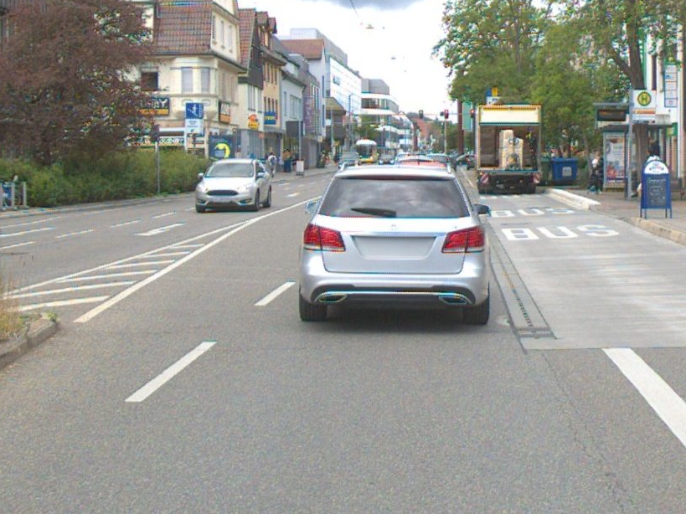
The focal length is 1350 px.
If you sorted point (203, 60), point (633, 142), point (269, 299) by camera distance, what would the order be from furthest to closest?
point (203, 60), point (633, 142), point (269, 299)

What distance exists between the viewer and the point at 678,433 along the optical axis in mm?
7715

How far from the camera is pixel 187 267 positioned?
19.2 m

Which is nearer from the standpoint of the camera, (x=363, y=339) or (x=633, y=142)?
(x=363, y=339)

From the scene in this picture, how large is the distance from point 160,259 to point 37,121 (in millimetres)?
25634

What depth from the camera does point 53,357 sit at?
1076cm

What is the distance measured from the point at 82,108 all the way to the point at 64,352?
35.4m

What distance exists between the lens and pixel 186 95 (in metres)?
79.0

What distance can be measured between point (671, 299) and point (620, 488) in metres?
8.68

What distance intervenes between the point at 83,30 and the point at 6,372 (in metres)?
38.5

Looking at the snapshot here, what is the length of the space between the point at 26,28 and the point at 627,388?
42210 millimetres

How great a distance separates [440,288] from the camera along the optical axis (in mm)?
11790

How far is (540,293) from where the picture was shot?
15.9 meters

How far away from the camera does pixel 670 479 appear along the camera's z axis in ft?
21.8

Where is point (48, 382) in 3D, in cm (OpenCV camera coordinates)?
(-201, 82, 954)

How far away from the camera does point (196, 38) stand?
79.3m

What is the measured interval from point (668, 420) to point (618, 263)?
11.7 meters

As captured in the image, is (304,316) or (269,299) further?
(269,299)

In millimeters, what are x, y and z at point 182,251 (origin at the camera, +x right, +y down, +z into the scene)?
(-2672, -102, 22888)

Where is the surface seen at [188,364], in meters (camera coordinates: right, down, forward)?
(-1.16, 0.76, 10.35)

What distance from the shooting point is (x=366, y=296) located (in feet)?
38.7

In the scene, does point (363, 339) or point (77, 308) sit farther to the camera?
point (77, 308)

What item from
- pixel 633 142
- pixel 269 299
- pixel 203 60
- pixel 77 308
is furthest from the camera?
pixel 203 60
